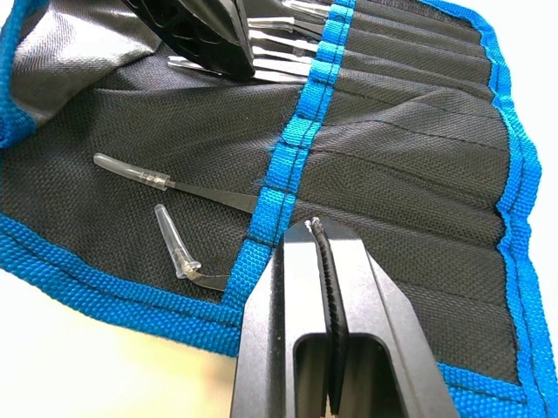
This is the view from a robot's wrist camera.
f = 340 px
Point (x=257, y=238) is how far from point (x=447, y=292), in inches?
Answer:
2.4
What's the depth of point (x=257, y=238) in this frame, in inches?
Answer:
4.2
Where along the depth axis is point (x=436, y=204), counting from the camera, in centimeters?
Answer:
11.6
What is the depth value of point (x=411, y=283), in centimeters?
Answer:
10.4
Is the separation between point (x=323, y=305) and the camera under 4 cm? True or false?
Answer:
False.
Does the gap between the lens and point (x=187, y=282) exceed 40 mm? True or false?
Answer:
True.
